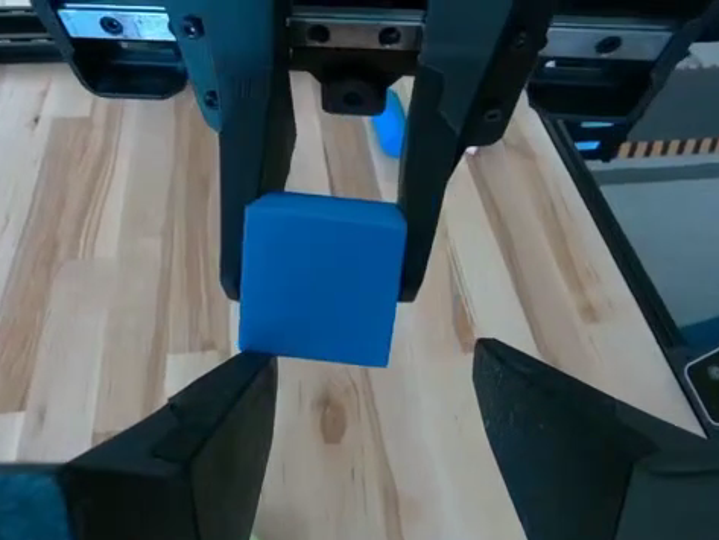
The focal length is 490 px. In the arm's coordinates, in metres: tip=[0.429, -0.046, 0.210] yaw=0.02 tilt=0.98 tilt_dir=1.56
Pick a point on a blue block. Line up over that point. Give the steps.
Blue block: at (323, 241)
Going straight down, the gripper lands at: (383, 364)
Gap right in the image ≈ -0.014 m
Gap up in the image ≈ 0.018 m
Image right, in the arm's axes = (cos(yaw), sin(yaw)) = (cos(0.02), sin(0.02)) = (1.000, 0.020)
Image up, in the arm's axes = (-sin(yaw), cos(yaw)) = (-0.020, 1.000)
Move = gap right * image right + gap up * image up = -0.014 * (1.000, 0.020) + 0.018 * (-0.020, 1.000) = (-0.014, 0.018) m
Target = tip + move = (0.429, -0.046) + (-0.014, 0.018) = (0.415, -0.028) m
Distance to move = sqrt((-0.014)^2 + 0.018^2) = 0.023 m
Lined up before moving (within 0.02 m)? 0.023 >= 0.02, so no
